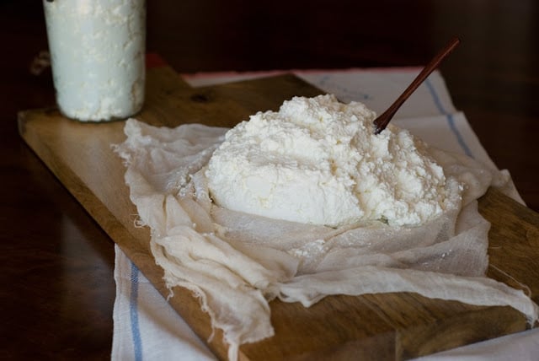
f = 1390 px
length of the fresh white cheese at (327, 168) = 7.4in
3D distance between the wooden spoon handle at (413, 86) and the fresh white cheese at (327, 168) = 4.2in
